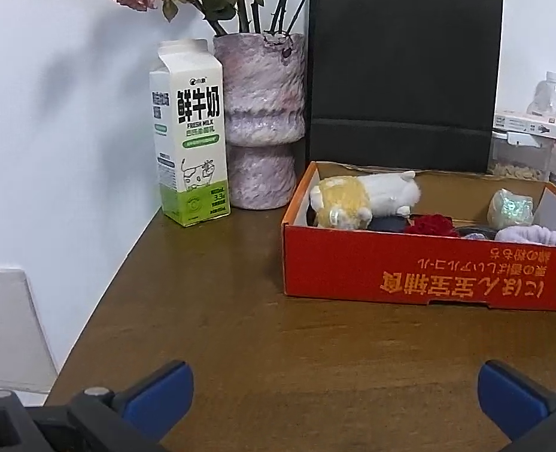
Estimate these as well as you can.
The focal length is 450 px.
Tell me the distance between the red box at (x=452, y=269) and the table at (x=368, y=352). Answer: I get 4.3 in.
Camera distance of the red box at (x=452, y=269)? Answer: About 14.5 in.
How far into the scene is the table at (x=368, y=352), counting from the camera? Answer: Maybe 13.1 in.
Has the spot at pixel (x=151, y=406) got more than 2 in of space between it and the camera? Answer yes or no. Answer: yes
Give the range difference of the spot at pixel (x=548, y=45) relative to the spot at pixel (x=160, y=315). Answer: I'd say 9.1 in.
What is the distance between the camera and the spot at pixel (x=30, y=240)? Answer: Close to 30.7 in.
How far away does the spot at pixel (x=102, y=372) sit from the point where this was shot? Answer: The camera is 12.5 in from the spot at pixel (x=102, y=372).
